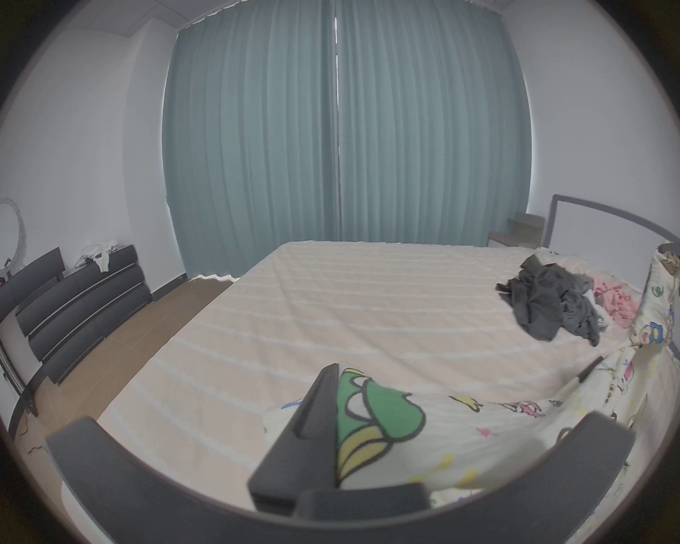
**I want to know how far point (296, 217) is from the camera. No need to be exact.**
1.33 metres

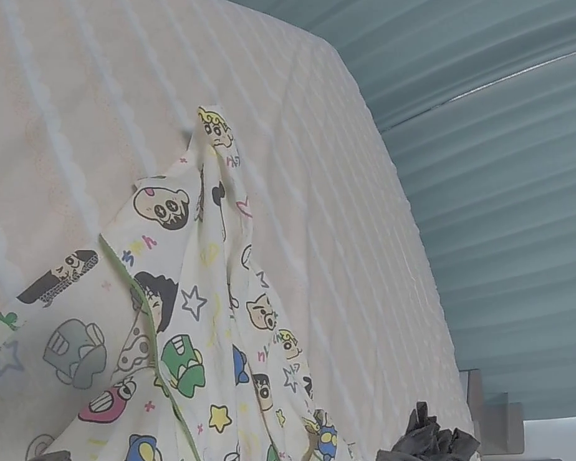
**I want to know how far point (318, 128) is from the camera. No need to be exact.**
0.66 metres

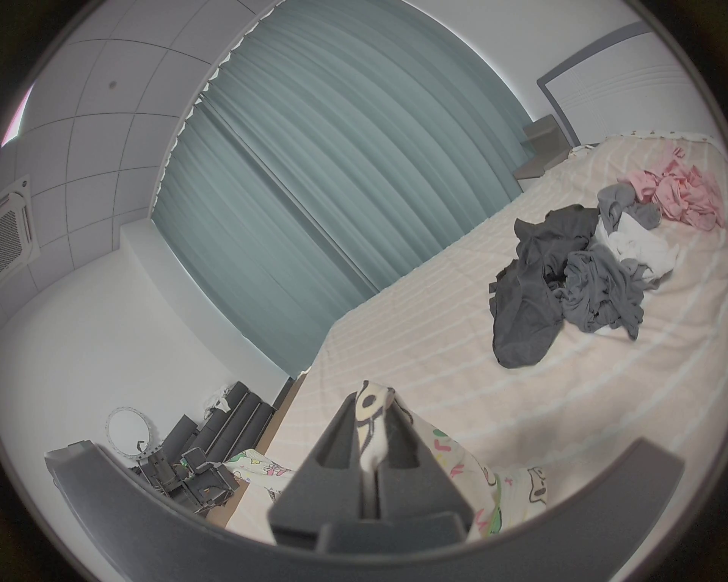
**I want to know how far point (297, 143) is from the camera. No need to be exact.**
1.14 metres

